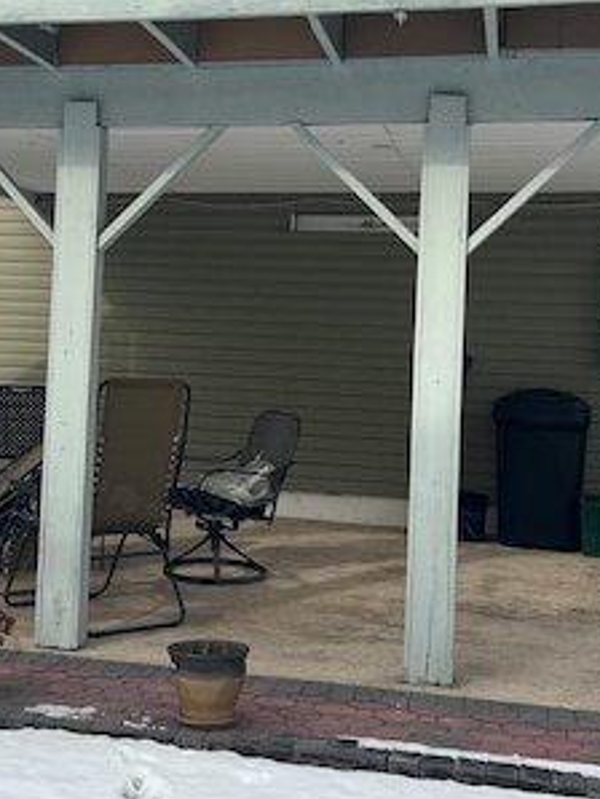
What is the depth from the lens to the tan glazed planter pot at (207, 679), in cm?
407.8
